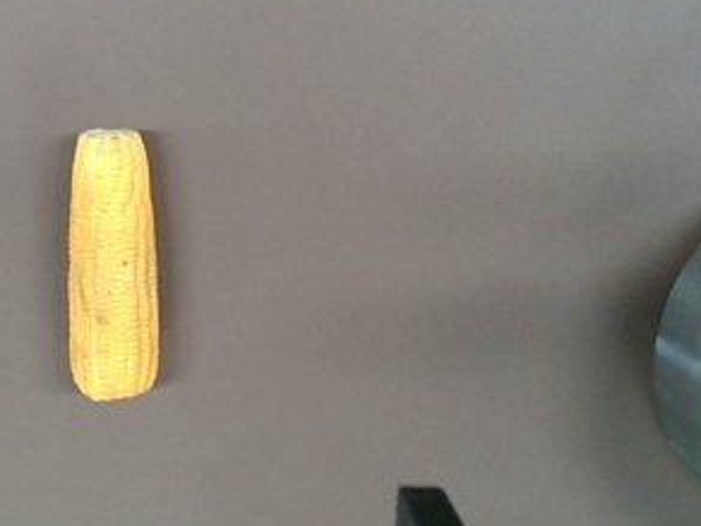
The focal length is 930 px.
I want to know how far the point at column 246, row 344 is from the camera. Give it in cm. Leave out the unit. 56.6
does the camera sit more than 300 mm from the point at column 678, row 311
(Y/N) Y
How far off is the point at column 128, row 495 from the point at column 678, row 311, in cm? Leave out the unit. 34.6
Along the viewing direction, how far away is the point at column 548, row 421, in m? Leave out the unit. 0.609
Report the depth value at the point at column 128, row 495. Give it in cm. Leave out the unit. 58.1
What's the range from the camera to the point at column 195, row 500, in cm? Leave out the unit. 58.8
